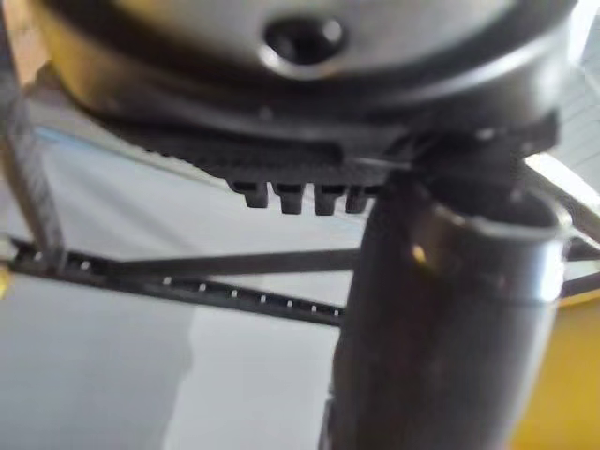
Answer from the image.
Input: The spot at pixel (232,59) closer than 80 millimetres to the lens?
A: No B: Yes
Output: B
Input: From this vantage point, how far off is the spot at pixel (380,216)?
A: 33 millimetres B: 10 millimetres C: 60 millimetres D: 18 millimetres
Output: C
Input: Calculate the distance from the spot at pixel (358,164) to the spot at pixel (154,81).
A: 73 millimetres B: 23 millimetres C: 41 millimetres
Output: C
Input: So how far is the spot at pixel (448,145) from the spot at pixel (369,408)?
A: 40 millimetres B: 57 millimetres
Output: B
Input: distance camera the spot at pixel (448,145)
A: 55 millimetres B: 79 millimetres
Output: A
Input: Camera-to-spot at pixel (369,408) range?
A: 28 millimetres B: 41 millimetres C: 60 millimetres D: 20 millimetres
Output: C
Input: What distance is the spot at pixel (154,81) from the camera at?
A: 49 millimetres B: 28 millimetres
Output: A
Input: Please compute the straight-line distance between the spot at pixel (537,61) and the spot at pixel (380,216).
A: 25 millimetres B: 37 millimetres
Output: B
